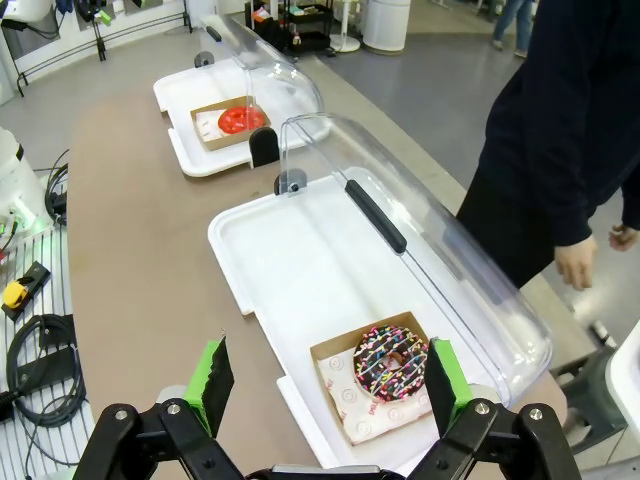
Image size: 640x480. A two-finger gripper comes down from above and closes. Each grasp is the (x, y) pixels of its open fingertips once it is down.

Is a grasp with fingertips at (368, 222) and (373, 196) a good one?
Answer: No

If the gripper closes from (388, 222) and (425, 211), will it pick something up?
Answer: No

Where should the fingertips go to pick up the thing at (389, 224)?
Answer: [[362, 219], [388, 212]]

